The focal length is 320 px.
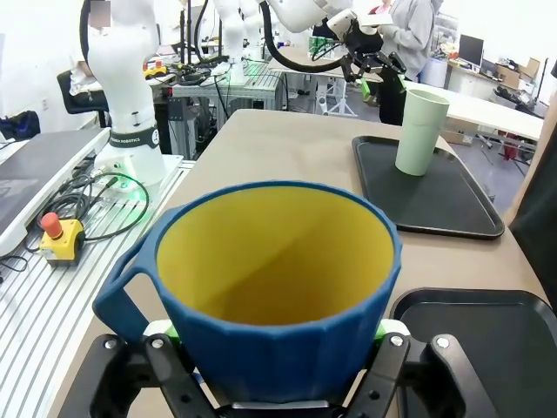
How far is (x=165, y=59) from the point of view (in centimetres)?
207.2

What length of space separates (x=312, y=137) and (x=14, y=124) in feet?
7.732

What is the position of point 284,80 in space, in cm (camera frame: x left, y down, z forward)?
(-3.3, -93.1, 203.5)

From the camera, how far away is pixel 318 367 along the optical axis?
71 millimetres

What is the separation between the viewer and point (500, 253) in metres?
0.417

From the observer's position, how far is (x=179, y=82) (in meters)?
1.678

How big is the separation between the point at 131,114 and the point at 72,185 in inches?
10.01

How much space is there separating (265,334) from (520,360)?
379mm

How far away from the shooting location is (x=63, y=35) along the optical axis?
2.204m

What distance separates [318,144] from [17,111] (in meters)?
2.875

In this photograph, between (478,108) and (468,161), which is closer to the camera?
(478,108)

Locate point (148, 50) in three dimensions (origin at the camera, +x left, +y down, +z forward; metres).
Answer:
(0.297, -0.375, 0.602)

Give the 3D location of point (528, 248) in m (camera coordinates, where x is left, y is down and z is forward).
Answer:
(-0.428, 0.056, 0.418)

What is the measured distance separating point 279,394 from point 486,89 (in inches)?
159.24

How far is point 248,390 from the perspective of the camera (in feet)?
0.252

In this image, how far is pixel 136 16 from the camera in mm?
545

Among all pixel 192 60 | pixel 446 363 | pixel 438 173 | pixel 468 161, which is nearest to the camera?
pixel 446 363

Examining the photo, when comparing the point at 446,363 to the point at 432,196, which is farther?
the point at 432,196

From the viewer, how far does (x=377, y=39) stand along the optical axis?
0.602 m

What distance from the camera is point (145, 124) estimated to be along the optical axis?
67.8 cm

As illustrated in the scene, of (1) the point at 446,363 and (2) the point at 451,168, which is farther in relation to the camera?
(2) the point at 451,168

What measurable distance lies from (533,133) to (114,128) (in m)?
1.629

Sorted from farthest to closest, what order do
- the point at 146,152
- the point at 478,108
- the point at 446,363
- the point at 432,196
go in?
the point at 478,108
the point at 146,152
the point at 432,196
the point at 446,363
